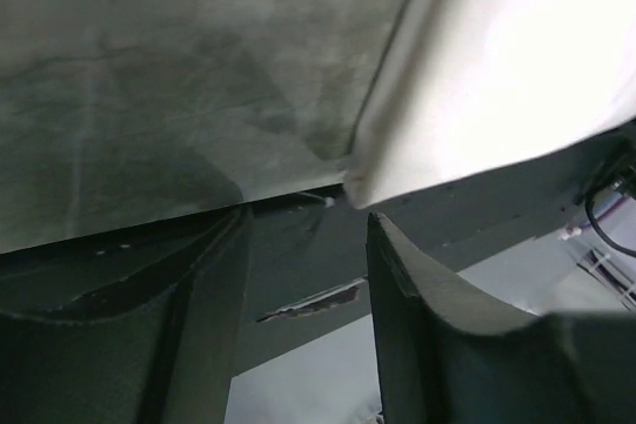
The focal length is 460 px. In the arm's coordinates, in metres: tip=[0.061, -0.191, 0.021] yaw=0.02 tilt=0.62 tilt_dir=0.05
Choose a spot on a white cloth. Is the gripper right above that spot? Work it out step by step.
White cloth: at (553, 21)
Going straight down, the gripper lands at: (286, 190)
Gap right in the image ≈ 0.088 m
Gap up in the image ≈ 0.045 m
Image right, in the arm's axes = (cos(yaw), sin(yaw)) = (cos(0.02), sin(0.02)) = (1.000, 0.020)
Image up, in the arm's axes = (-sin(yaw), cos(yaw)) = (-0.020, 1.000)
Move = gap right × image right + gap up × image up = 0.088 × (1.000, 0.020) + 0.045 × (-0.020, 1.000) = (0.087, 0.047) m
New position = tip + move = (0.061, -0.191) + (0.087, 0.047) = (0.148, -0.144) m
Distance to move = √(0.087² + 0.047²) = 0.099 m
Lined up (within 0.02 m)? 0.099 ≥ 0.02, so no
